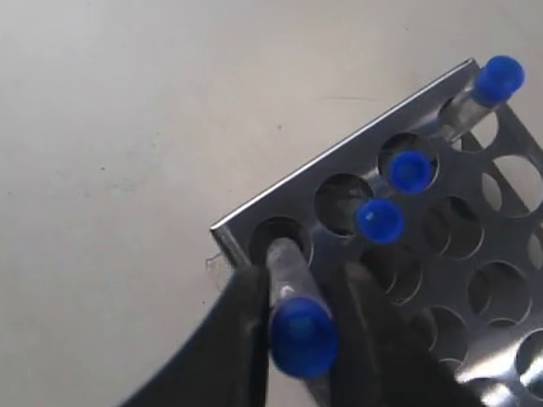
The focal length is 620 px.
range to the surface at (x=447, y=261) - 20 centimetres.
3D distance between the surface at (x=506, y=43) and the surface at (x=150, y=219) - 19 centimetres.
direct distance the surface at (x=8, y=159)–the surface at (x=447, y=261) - 20 centimetres.
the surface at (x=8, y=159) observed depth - 29 centimetres.
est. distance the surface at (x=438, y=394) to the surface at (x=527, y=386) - 14 centimetres.
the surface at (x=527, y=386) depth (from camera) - 20 centimetres.
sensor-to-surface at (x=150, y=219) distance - 28 centimetres.
